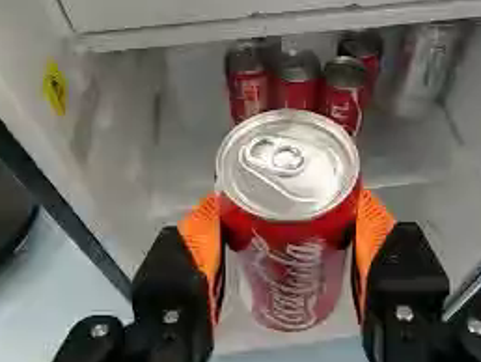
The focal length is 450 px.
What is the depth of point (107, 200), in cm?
37.7
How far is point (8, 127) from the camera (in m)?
0.271
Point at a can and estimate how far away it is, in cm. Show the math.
Location: (289, 172)
Opposite edges: (222, 221), (353, 221)
Size in the image = 353 - 222 = 131 px
Real size ≈ 4.8 cm
Depth = focal length × real size / size in the image = 450 × 4.8 / 131 = 16.5 cm
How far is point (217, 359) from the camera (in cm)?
75.6
